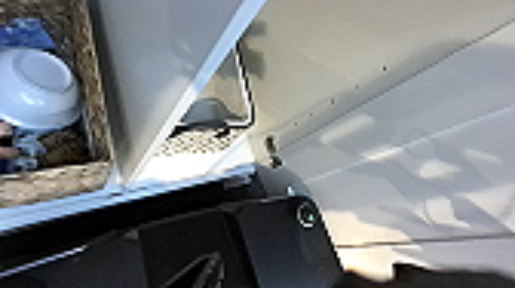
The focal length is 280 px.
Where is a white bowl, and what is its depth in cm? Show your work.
Pixel: (35, 87)
Edge pixels: (39, 50), (39, 130)
Apparent span = 130 - 50 = 80 px
Actual span ≈ 15.6 cm
Depth = focal length × actual span / apparent span = 280 × 15.6 / 80 = 54.6 cm
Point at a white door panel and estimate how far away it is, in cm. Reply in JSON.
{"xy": [384, 114], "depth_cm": 52.5}
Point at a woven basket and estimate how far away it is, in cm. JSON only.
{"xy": [93, 108], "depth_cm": 52.3}
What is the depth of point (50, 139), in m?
0.54
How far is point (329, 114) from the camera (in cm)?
62.6
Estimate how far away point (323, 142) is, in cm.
66.4
